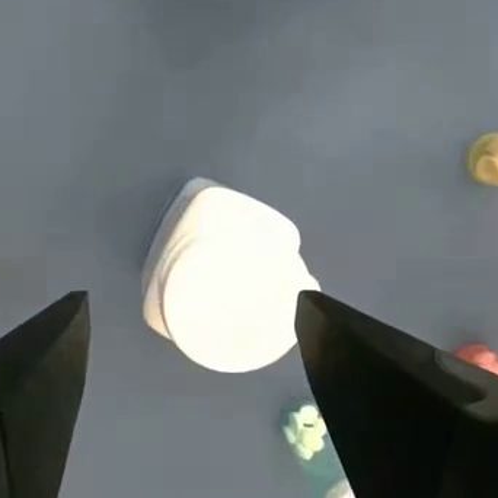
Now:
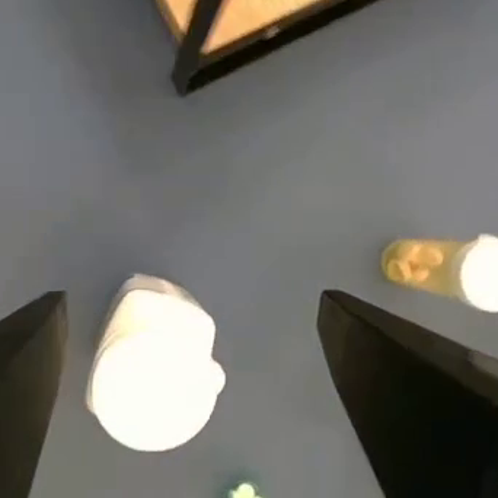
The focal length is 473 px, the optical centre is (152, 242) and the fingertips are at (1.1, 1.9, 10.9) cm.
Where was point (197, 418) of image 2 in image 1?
[283, 337]
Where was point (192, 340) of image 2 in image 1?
[270, 244]
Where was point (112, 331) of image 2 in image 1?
[182, 235]
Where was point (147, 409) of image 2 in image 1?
[228, 328]
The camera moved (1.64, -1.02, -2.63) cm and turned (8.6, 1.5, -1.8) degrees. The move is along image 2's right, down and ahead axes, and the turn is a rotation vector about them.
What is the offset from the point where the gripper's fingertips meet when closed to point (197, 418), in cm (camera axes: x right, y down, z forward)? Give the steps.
In image 1: (283, 337)
Lens distortion: small
Corrected for the turn = (283, 337) rotated by (-8.6, -1.5, 1.8) degrees = (271, 417)
Shift in x = 271 − 197 = 74 px
Pixels from centre = 271 − 152 = 119 px
Depth = (focal length × move right − pixels from centre × move ahead) / shift = (473 × 1.64 − 119 × (-2.63)) / 74 = (775.72 − (-312.97)) / 74 = 1088.69 / 74 = 14.7 cm
Right of the camera = (x − centre x) × depth / focal length = (197 − 152) × 14.7 / 473 = 1.4 cm
Down from the camera = (y − centre y) × depth / focal length = (418 − 242) × 14.7 / 473 = 5.5 cm
From the fingertips = (right, down, depth) − fingertips = (1.4, 5.5, 14.7) − (1.1, 1.9, 10.9) = (0.3, 3.6, 3.8) cm
Between the fingers? no
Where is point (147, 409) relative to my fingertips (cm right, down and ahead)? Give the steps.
In image 1: (228, 328)
Lens distortion: small
Corrected for the turn = (228, 328) rotated by (-8.6, -1.5, 1.8) degrees = (214, 406)
Shift in x = 214 − 147 = 67 px
Pixels from centre = 214 − 152 = 62 px
Depth = (focal length × move right − pixels from centre × move ahead) / shift = (473 × 1.64 − 62 × (-2.63)) / 67 = (775.72 − (-163.06)) / 67 = 938.78 / 67 = 14.0 cm
Right of the camera = (x − centre x) × depth / focal length = (147 − 152) × 14.0 / 473 = -0.1 cm
Down from the camera = (y − centre y) × depth / focal length = (409 − 242) × 14.0 / 473 = 4.9 cm
From the fingertips = (right, down, depth) − fingertips = (-0.1, 4.9, 14.0) − (1.1, 1.9, 10.9) = (-1.2, 3.0, 3.1) cm
Between the fingers? no
